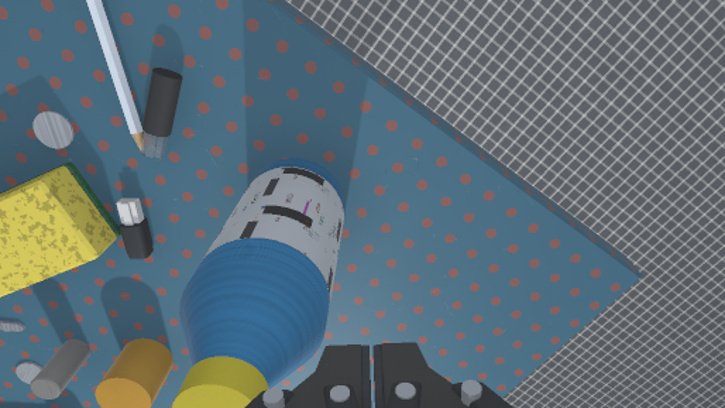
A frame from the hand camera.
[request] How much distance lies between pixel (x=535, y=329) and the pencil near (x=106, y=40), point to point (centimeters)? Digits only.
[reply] 33.0
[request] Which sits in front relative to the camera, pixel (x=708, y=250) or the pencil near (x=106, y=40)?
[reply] pencil near (x=106, y=40)
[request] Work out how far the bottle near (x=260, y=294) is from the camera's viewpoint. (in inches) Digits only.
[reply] 7.7
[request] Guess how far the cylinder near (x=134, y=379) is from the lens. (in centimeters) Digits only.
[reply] 34.2
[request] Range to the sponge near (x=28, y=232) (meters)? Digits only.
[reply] 0.301
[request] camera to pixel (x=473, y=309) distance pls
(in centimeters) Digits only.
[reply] 35.2
